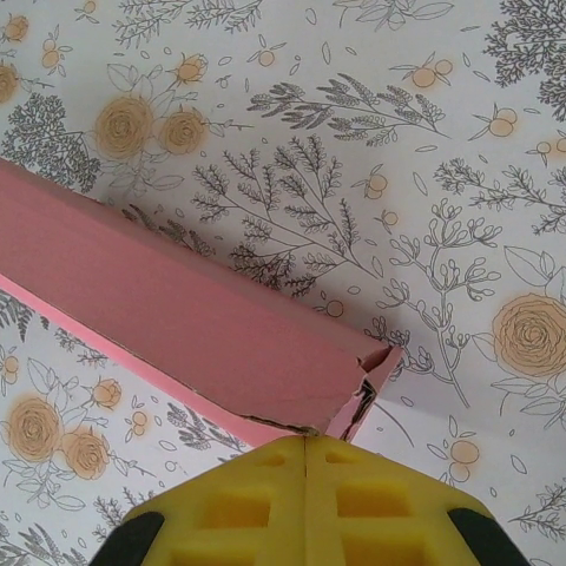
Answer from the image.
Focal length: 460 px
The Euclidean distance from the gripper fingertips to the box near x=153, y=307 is 2.2 in.
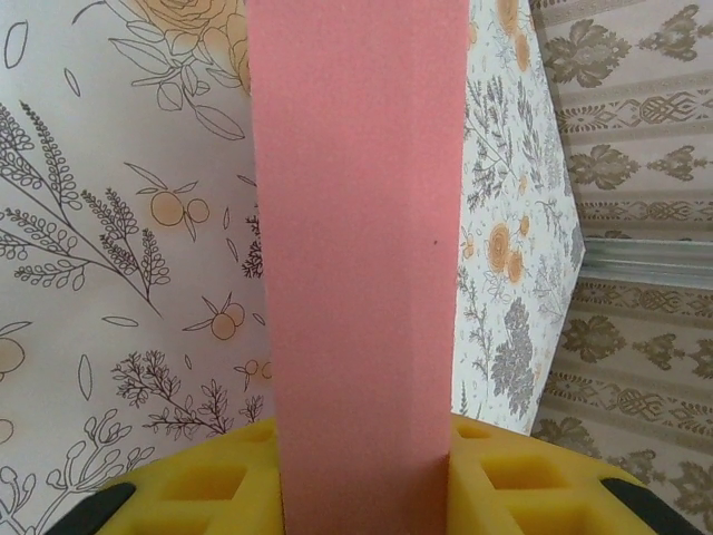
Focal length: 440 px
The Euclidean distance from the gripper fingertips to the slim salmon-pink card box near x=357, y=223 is 2.1 in.
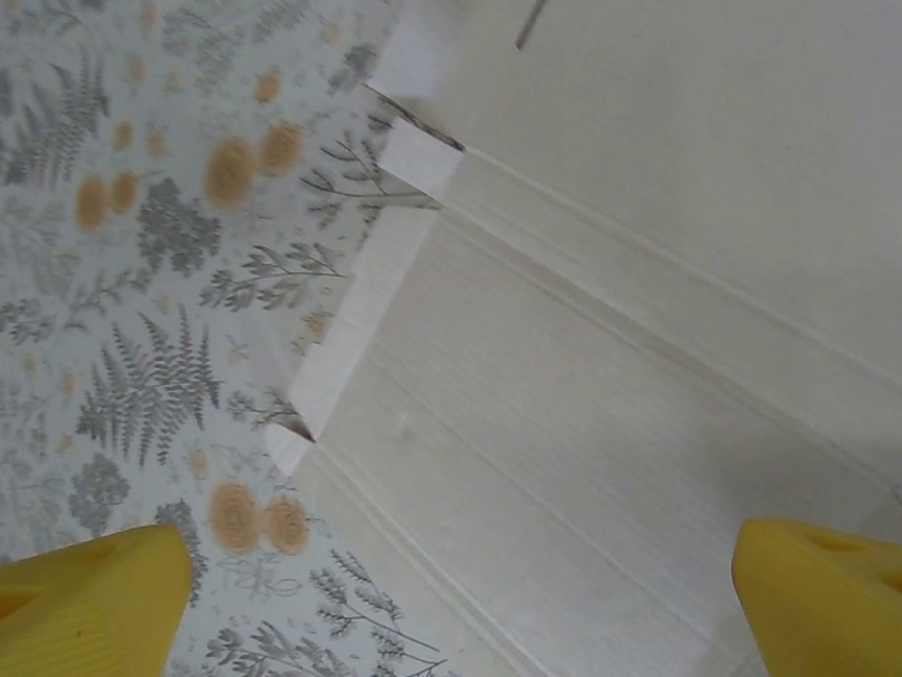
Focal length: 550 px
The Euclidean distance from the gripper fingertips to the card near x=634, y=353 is 5.1 in.
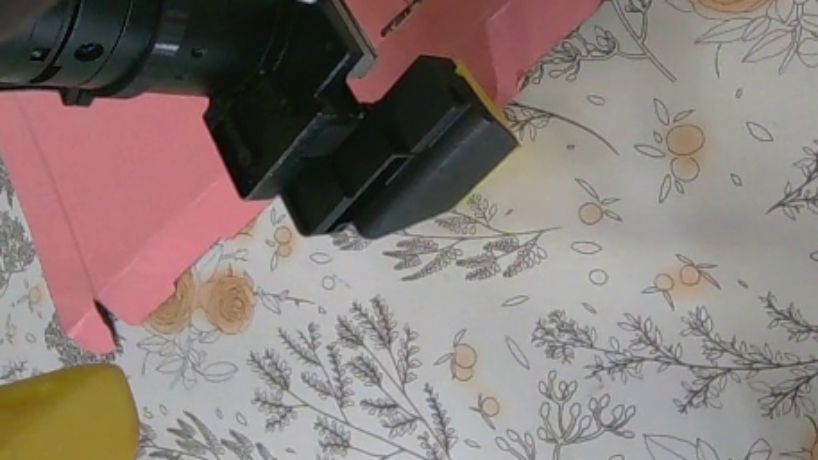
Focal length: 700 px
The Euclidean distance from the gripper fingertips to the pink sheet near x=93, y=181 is 13.4 in.
